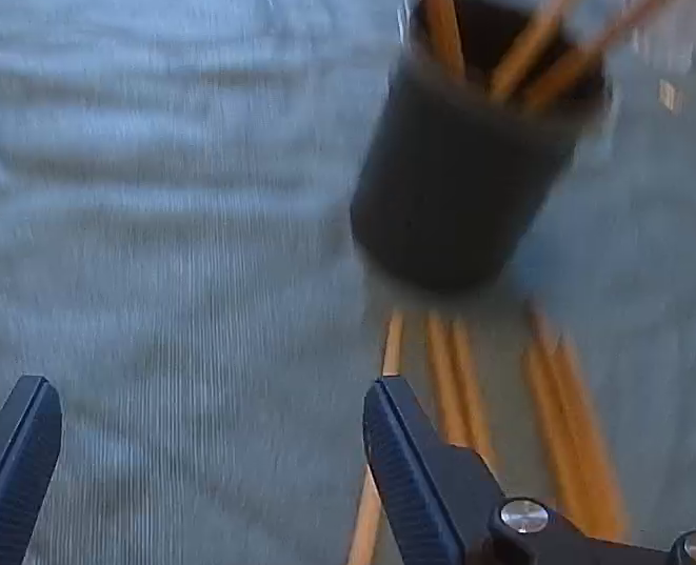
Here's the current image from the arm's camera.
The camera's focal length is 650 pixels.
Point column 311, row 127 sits 321mm from the camera.
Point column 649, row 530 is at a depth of 221mm.
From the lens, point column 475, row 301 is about 273mm away.
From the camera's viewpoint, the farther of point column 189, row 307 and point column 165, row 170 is point column 165, row 170.
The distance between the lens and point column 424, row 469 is 95mm.
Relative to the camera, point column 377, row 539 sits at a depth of 200mm.
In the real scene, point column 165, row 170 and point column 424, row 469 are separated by 221mm, point to point.
